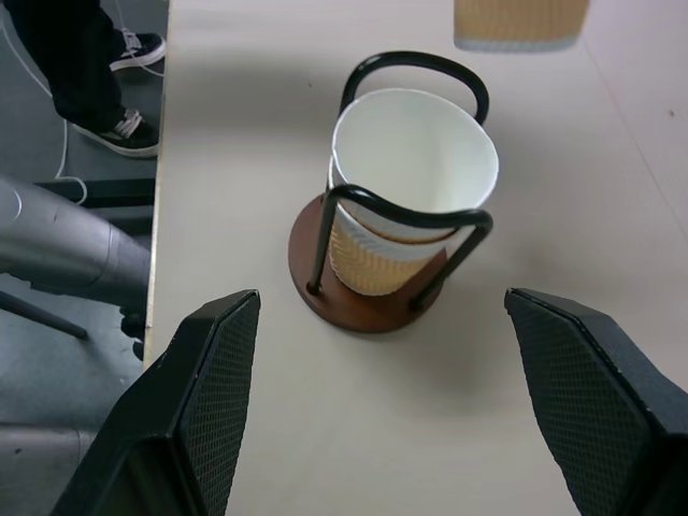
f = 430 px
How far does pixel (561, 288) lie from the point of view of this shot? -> 11.9 inches
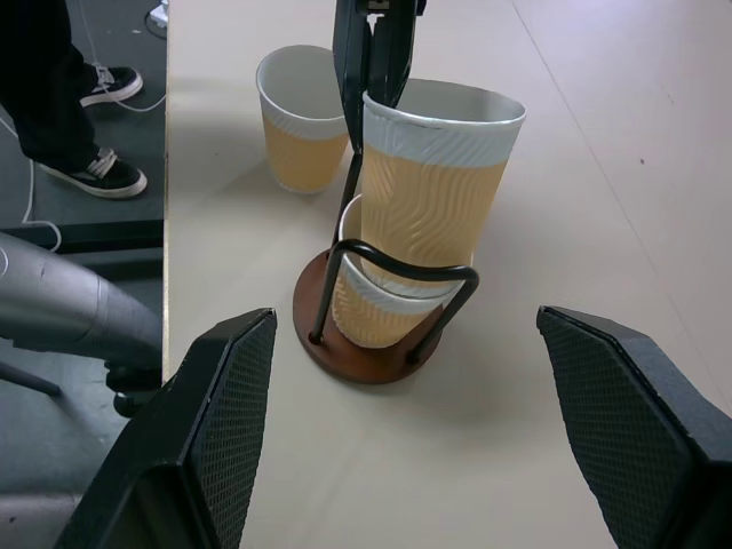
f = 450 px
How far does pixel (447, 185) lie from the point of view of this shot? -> 7.2 inches
